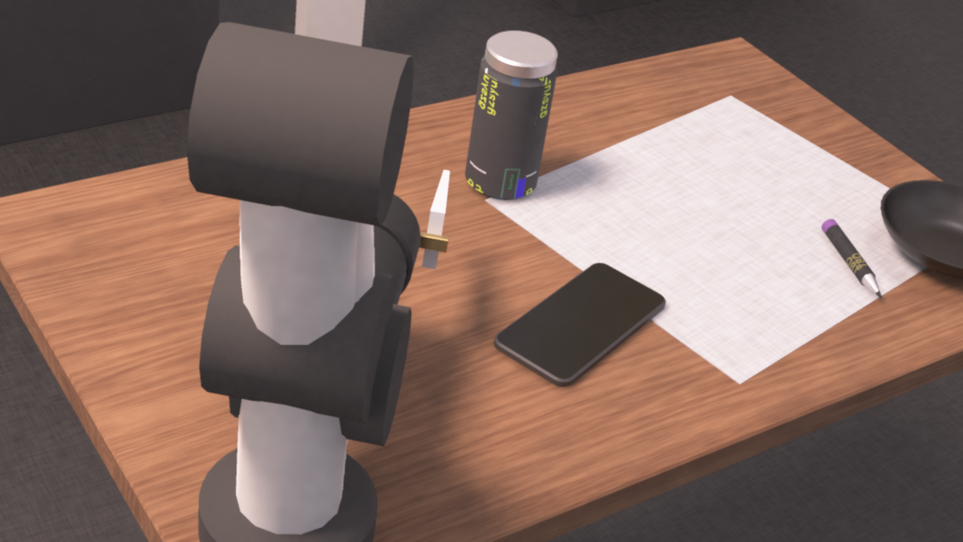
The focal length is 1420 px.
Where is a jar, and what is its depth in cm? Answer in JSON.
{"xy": [511, 114], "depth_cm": 123.4}
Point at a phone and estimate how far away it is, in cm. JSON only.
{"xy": [579, 324], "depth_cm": 115.3}
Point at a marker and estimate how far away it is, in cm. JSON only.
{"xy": [851, 255], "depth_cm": 127.3}
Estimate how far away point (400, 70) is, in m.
0.699
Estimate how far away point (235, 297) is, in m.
0.807
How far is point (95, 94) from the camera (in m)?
2.611
